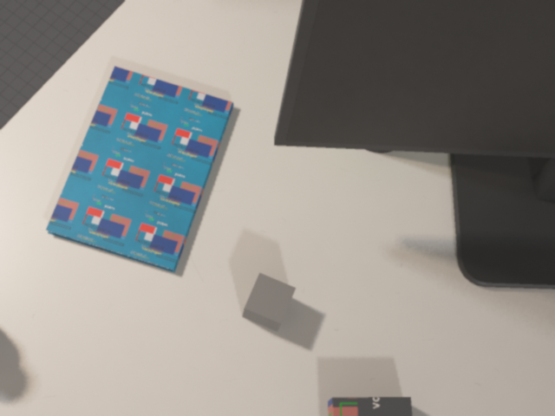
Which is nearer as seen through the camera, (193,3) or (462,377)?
(462,377)

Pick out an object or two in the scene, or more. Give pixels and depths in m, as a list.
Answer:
- block [268,302]: 0.746 m

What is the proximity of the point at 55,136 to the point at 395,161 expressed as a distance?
13.39 inches

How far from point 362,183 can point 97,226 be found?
263mm

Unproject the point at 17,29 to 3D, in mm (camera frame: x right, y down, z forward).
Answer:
(-505, -346, 1619)

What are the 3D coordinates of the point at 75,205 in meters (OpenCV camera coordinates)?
(-0.190, -0.002, 0.787)

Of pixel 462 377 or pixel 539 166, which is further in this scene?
pixel 539 166

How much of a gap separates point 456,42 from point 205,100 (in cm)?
35.3

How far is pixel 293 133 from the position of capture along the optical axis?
67.0cm

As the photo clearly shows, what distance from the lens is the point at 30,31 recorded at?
162.0 cm

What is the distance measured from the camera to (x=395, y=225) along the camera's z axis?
0.821 meters

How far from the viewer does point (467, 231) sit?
81.5cm

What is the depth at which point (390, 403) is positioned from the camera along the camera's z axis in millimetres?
733

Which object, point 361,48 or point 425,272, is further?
point 425,272

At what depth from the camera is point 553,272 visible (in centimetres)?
80.9

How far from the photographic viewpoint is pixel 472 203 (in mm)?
826

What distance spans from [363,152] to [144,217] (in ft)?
0.755

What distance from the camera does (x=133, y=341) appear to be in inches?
29.90
